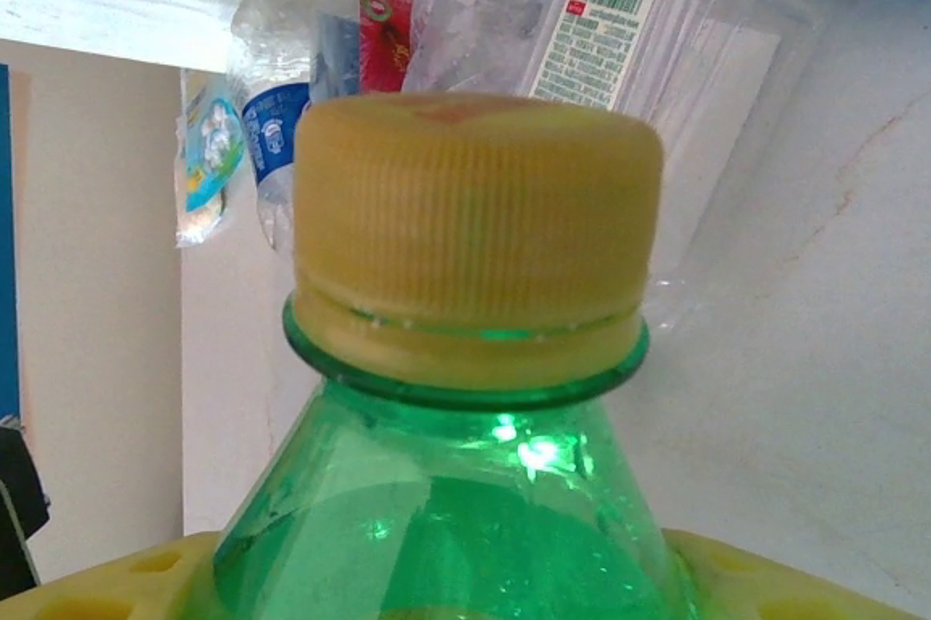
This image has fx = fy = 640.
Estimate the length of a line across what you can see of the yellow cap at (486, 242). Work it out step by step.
Physical size ≈ 3.8 cm
Endpoints: (295, 228), (649, 255)
Apparent size = √((649 − 295)² + (255 − 228)²) = 355 px
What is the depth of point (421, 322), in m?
0.062
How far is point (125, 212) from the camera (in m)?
0.614
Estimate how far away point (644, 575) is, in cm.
7.1
